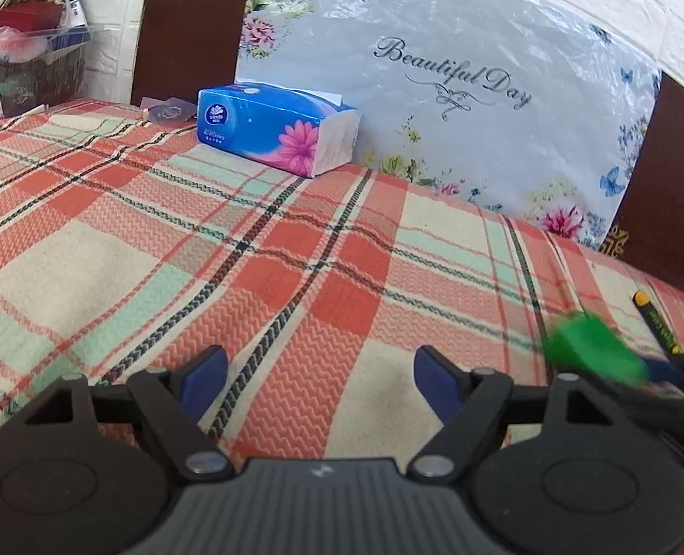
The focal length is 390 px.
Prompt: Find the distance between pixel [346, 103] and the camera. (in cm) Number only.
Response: 37.9

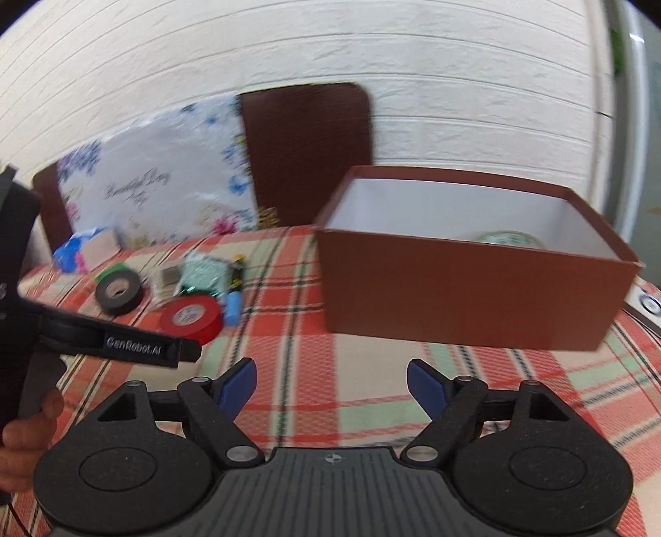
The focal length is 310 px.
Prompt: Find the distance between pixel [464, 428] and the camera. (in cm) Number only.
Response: 6.6

